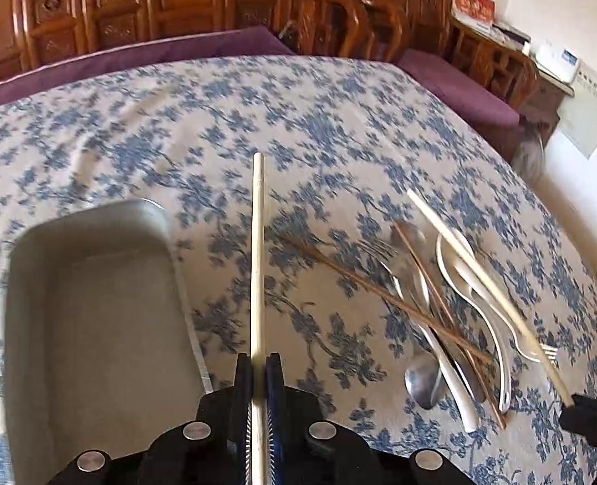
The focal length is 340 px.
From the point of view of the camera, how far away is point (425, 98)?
594 mm

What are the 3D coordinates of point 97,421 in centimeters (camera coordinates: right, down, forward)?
(-12.8, 11.4, 16.9)

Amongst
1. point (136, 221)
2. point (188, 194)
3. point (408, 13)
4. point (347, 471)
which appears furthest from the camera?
point (408, 13)

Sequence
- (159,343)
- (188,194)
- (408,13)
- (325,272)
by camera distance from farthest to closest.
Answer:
1. (408,13)
2. (188,194)
3. (325,272)
4. (159,343)

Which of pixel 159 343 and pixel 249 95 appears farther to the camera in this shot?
pixel 249 95

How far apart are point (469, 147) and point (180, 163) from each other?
441mm

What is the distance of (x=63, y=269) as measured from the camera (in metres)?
0.229

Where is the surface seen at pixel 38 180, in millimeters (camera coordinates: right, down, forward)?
(-288, -79, 299)

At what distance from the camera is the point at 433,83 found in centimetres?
92.1

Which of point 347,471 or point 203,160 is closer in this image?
point 347,471

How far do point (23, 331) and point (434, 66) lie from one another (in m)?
1.410

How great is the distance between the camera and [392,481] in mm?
64

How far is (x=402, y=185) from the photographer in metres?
0.381

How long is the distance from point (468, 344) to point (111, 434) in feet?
0.902

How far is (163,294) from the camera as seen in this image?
9.39 inches

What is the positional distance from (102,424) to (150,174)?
241 mm

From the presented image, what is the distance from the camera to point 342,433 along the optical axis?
7.5 centimetres

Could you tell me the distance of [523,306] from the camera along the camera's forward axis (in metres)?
0.299

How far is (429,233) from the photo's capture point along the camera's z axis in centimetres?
33.6

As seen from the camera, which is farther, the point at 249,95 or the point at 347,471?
the point at 249,95

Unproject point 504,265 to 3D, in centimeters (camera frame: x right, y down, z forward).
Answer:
(23.2, 1.9, 33.2)

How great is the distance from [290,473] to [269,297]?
0.193 m

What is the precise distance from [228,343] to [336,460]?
0.562ft
